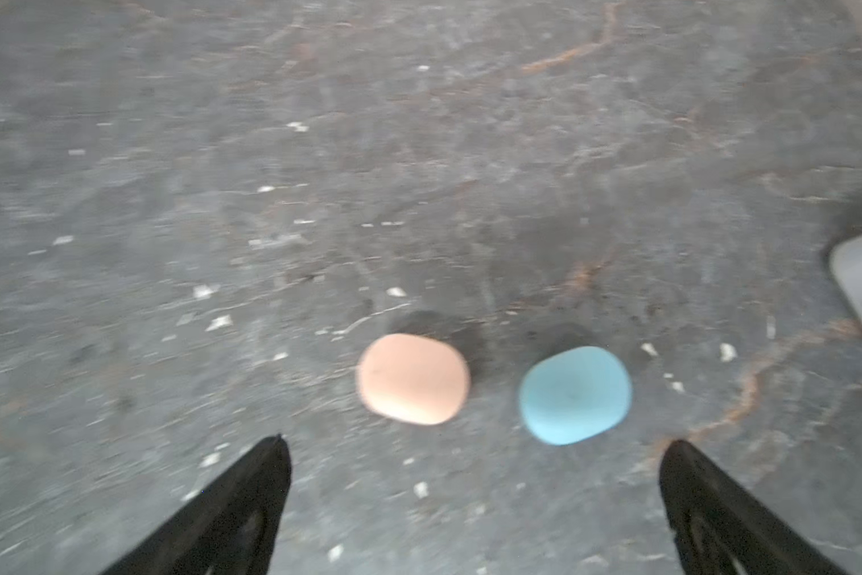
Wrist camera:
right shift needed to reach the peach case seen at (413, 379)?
no

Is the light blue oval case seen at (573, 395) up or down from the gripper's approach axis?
down

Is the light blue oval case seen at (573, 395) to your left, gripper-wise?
no

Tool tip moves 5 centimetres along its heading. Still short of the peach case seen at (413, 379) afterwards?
yes

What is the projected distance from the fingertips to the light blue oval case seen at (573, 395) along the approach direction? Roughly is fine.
9 centimetres

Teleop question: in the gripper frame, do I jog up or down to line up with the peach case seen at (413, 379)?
down

